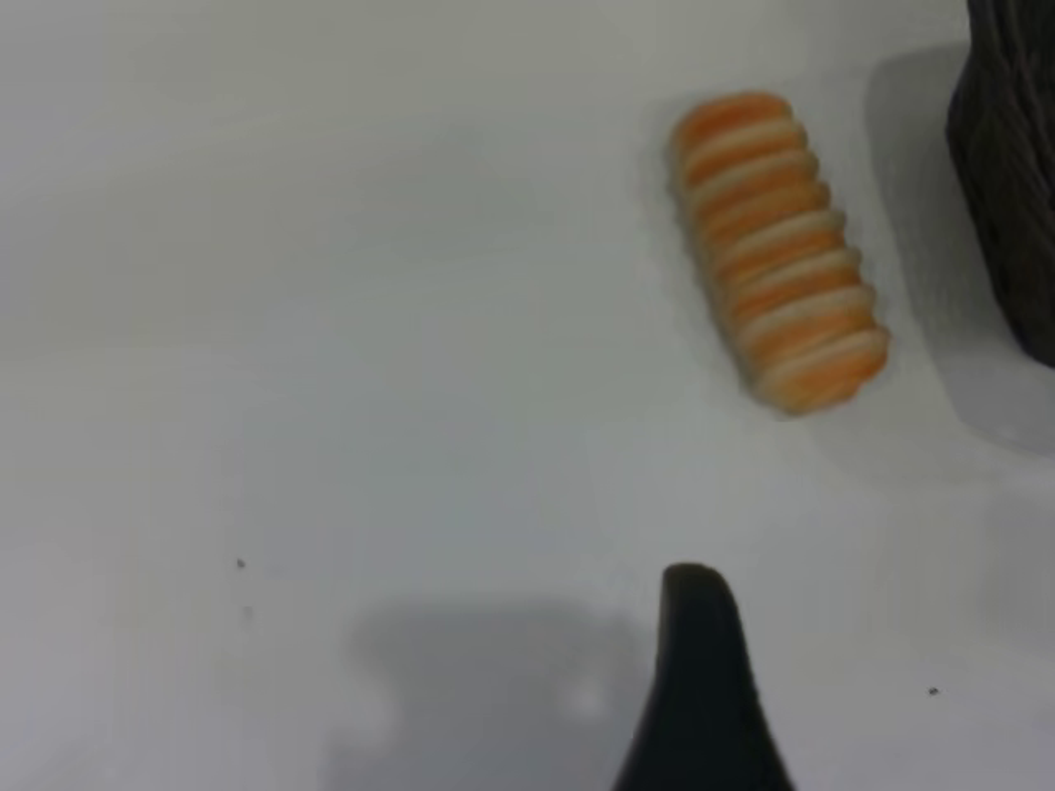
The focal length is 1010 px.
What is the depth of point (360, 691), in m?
0.424
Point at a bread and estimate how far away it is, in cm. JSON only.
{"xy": [793, 300], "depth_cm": 42.4}
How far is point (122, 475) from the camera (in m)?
0.443
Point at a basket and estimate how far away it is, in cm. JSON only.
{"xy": [1001, 111], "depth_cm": 38.5}
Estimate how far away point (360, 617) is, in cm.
43.1
